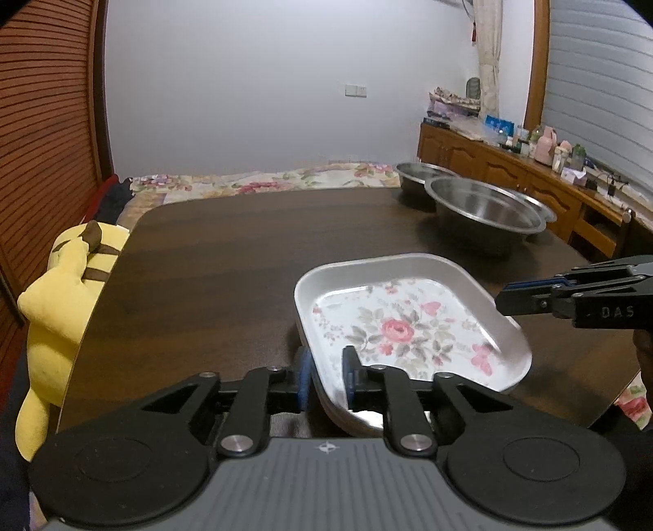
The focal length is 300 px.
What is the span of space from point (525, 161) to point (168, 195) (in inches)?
70.82

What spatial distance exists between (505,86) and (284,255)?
2315 mm

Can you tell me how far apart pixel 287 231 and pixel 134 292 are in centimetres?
18.6

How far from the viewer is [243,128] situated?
1.834 meters

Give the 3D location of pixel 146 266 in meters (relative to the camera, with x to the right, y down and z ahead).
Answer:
(-0.196, -0.021, 0.280)

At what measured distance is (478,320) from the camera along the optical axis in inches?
8.55

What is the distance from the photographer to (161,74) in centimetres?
141.0

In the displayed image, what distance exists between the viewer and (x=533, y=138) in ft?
4.658

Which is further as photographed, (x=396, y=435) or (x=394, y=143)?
(x=394, y=143)

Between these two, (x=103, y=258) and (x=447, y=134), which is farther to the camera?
(x=447, y=134)

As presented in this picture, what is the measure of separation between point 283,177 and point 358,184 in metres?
0.351

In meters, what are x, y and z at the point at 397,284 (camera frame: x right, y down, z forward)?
(0.053, -0.001, 0.236)

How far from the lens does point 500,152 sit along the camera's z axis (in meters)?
1.426

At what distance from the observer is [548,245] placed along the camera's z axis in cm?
39.4

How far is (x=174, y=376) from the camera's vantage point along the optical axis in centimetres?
17.9

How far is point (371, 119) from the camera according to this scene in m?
2.028

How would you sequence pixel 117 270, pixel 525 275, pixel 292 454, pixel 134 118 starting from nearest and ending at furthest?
pixel 292 454
pixel 117 270
pixel 525 275
pixel 134 118

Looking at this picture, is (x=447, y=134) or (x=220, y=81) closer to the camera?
(x=220, y=81)

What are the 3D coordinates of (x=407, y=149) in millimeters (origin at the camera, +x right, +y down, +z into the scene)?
(630, -1105, 2241)

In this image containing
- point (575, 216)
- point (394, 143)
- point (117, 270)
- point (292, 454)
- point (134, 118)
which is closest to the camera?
point (292, 454)

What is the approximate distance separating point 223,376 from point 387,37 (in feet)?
7.911

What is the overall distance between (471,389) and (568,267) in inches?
15.82

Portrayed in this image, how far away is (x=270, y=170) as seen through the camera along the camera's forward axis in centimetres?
208.2
